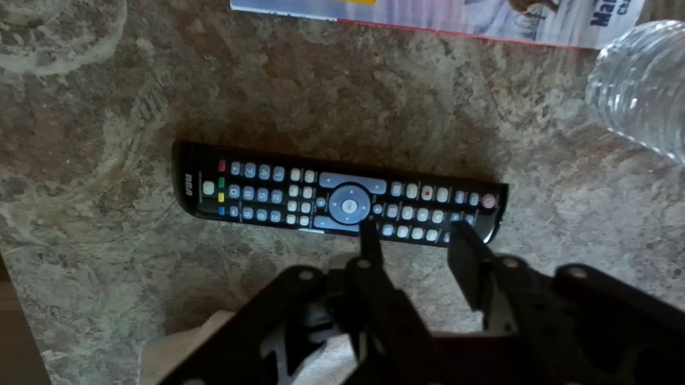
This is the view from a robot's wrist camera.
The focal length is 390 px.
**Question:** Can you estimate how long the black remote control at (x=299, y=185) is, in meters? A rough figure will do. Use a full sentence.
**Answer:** The longest visible dimension of the black remote control at (x=299, y=185) is 0.20 meters.

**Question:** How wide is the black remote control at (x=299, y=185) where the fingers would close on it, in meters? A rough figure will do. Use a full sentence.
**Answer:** To fit around the black remote control at (x=299, y=185), the fingers should spread 0.04 meters.

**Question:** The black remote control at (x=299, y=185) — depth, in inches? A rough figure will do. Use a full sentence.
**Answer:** The black remote control at (x=299, y=185) appears at a camera distance of 9 inches.

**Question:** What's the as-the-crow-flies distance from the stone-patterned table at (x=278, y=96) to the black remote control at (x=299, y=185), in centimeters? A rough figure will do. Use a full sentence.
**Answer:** The Euclidean distance from the stone-patterned table at (x=278, y=96) to the black remote control at (x=299, y=185) measures 6 centimeters.

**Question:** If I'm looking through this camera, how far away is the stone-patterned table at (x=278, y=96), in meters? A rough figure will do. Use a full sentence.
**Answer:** The estimated depth of the stone-patterned table at (x=278, y=96) from the camera is 0.24 meters.

